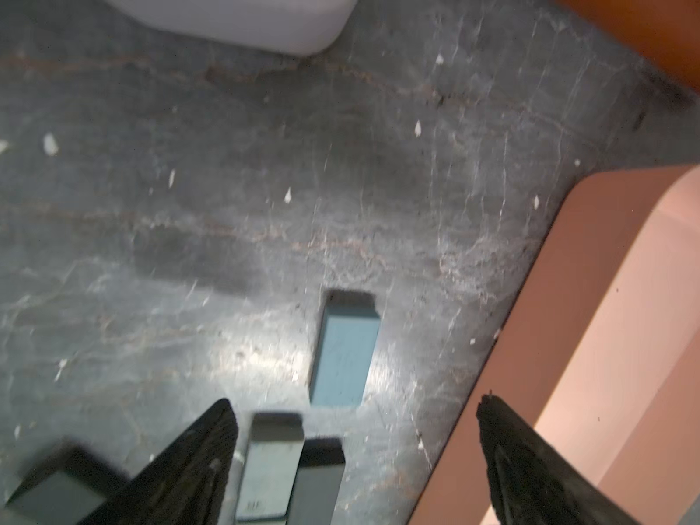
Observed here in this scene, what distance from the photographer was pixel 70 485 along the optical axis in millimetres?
120

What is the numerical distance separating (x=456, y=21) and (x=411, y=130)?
3.8 cm

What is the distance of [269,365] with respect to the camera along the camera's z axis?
0.134m

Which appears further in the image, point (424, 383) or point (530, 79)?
point (424, 383)

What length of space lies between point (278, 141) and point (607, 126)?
15.1 centimetres

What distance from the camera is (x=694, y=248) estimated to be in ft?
0.566

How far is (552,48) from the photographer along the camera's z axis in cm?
11.4

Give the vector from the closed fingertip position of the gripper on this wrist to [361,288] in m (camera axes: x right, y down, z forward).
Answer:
(0.003, -0.036, 0.035)

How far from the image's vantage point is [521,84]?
0.117 meters

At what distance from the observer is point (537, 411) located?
12.3 cm

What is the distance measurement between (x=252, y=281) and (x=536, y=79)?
140 mm

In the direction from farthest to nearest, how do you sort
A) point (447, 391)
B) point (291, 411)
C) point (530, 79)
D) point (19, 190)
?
point (447, 391)
point (291, 411)
point (530, 79)
point (19, 190)

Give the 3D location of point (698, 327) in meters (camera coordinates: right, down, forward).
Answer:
(0.240, 0.042, 0.197)

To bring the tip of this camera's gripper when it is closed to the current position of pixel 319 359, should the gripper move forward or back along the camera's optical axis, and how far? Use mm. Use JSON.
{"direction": "forward", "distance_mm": 32}

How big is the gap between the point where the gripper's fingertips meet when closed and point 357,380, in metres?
0.040

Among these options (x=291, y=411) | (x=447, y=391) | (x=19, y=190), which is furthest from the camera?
(x=447, y=391)

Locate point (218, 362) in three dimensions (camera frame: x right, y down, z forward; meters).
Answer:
(-0.056, 0.039, 0.128)

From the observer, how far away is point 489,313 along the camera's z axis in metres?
0.154

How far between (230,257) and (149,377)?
2.30 inches

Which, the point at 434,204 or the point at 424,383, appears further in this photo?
the point at 424,383

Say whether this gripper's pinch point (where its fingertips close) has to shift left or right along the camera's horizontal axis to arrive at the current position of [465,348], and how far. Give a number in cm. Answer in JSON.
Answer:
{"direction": "right", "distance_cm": 5.9}

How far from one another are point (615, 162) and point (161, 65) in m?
0.197

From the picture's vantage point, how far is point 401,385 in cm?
15.7

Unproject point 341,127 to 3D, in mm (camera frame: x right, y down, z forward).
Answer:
(-3, -47, 107)

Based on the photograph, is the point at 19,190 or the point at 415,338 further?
the point at 415,338

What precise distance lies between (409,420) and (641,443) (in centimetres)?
18.8

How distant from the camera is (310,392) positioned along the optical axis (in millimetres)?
137
